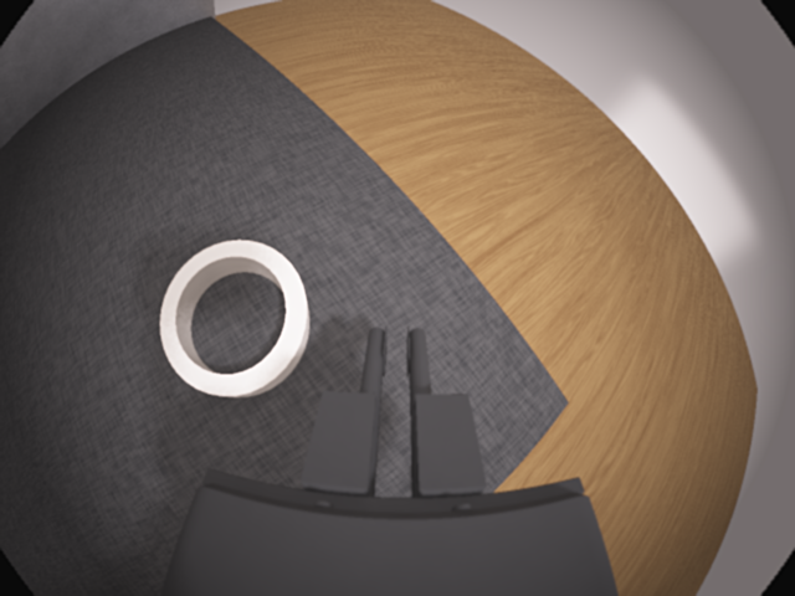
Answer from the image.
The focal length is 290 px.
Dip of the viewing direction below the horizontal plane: 66 deg
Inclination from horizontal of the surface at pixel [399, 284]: 0 deg
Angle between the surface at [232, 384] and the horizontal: 0 deg
